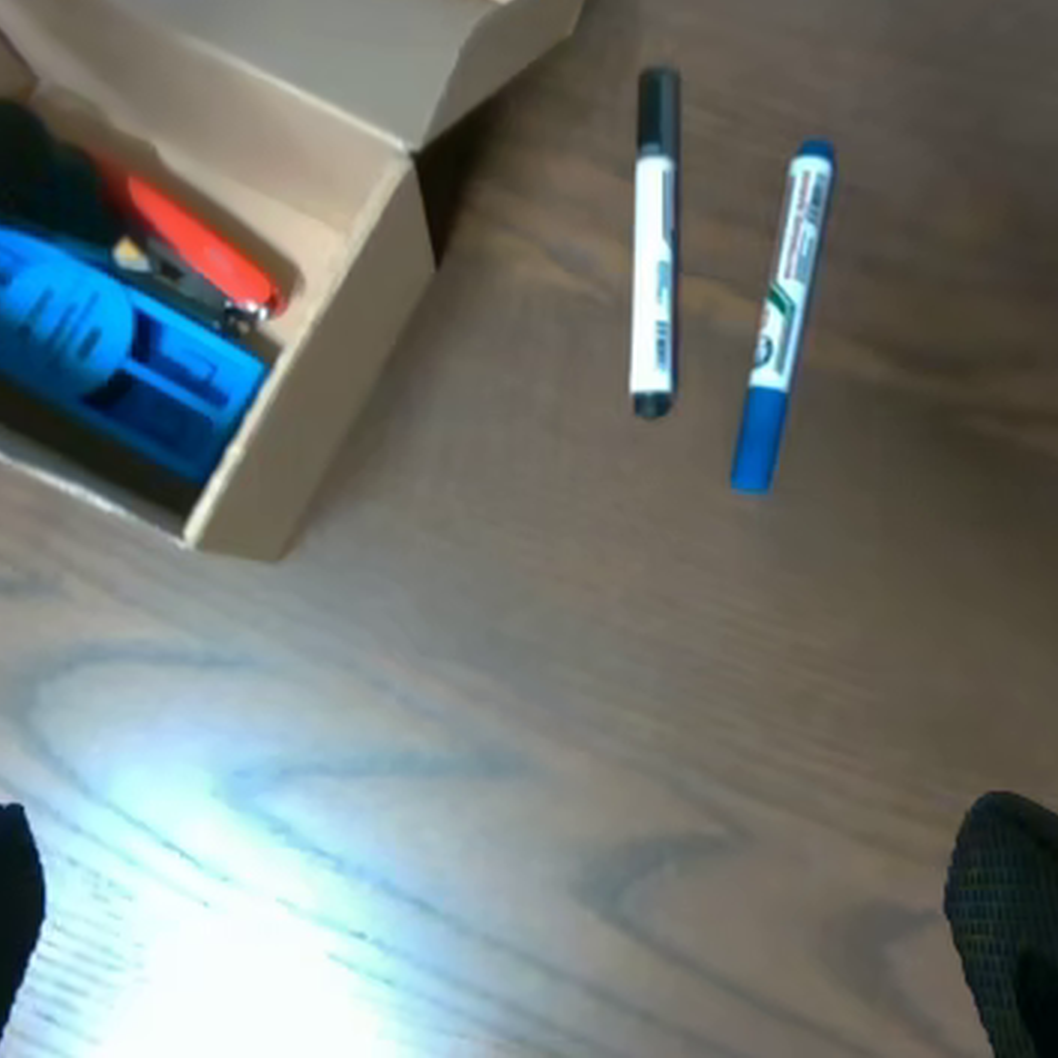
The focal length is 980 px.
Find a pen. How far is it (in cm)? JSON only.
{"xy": [654, 262], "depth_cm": 37.0}
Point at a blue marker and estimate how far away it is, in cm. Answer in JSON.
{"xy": [813, 169], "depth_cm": 37.3}
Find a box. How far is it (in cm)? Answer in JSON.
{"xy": [262, 88], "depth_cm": 29.8}
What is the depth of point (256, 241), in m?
0.388
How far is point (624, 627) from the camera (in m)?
0.370
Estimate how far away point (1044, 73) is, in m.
0.388
